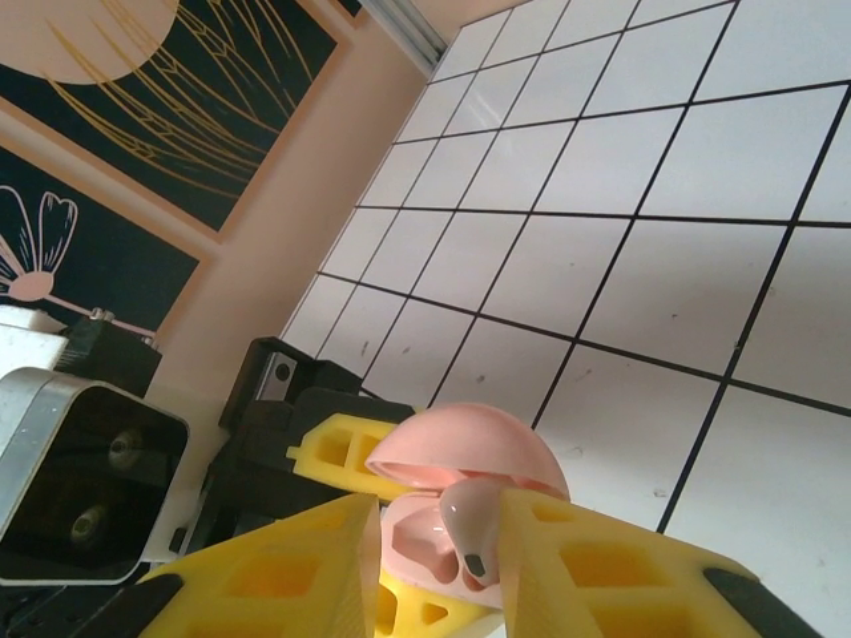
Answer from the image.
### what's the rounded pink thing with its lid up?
an earbud case

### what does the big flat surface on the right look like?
It's white with a grid of black lines, like square tiles.

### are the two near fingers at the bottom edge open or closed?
partly open

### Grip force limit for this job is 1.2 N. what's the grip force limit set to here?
The grip force limit is 1.2 N.

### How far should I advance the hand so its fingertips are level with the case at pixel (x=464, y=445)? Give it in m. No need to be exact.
Roughly 0.02 m.

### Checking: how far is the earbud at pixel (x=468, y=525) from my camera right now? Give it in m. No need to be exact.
Roughly 0.10 m.

